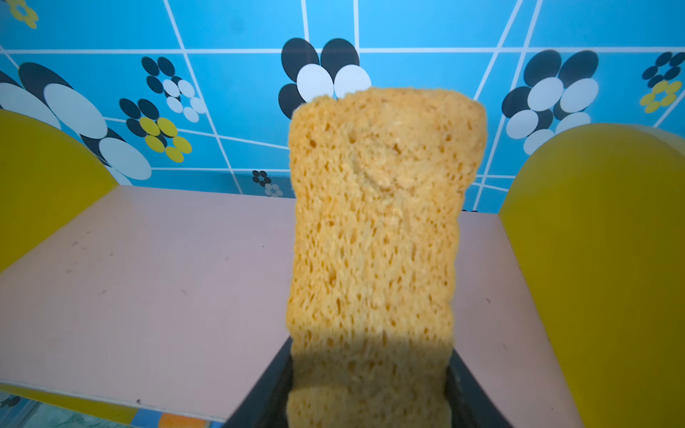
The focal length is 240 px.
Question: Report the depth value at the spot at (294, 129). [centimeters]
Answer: The spot at (294, 129) has a depth from the camera of 7.5 cm.

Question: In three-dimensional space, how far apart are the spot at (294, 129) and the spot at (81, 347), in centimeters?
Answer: The spot at (81, 347) lies at a distance from the spot at (294, 129) of about 25.1 cm.

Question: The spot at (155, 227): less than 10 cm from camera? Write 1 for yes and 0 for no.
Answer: 0

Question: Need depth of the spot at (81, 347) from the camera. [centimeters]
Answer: From the viewpoint of this photo, the spot at (81, 347) is 18.4 cm away.

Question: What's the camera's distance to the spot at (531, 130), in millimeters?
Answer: The depth of the spot at (531, 130) is 394 mm.

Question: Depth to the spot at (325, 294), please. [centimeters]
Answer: The distance between the lens and the spot at (325, 294) is 6.9 cm.

